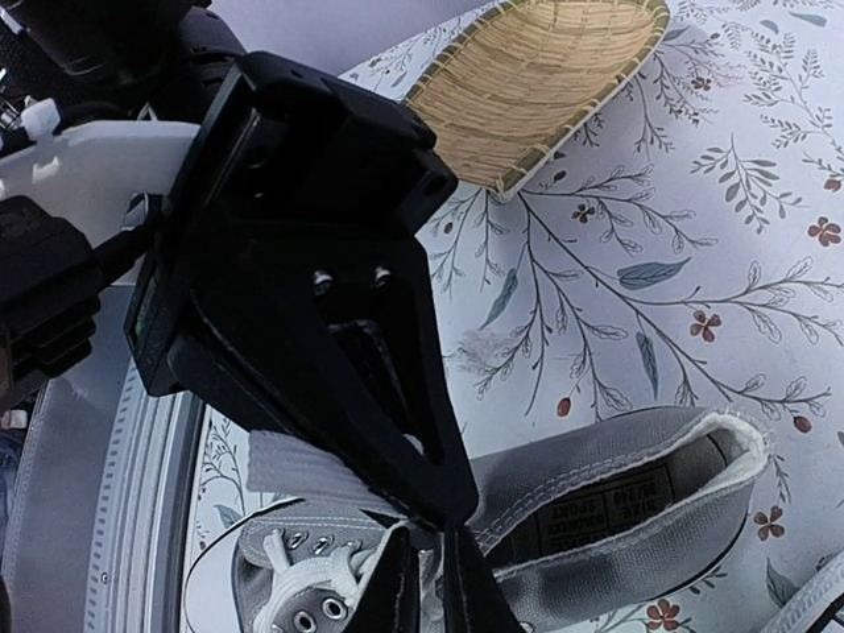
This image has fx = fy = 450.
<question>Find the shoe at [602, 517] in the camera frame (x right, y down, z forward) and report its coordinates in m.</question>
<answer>(0.060, 0.069, 0.134)</answer>
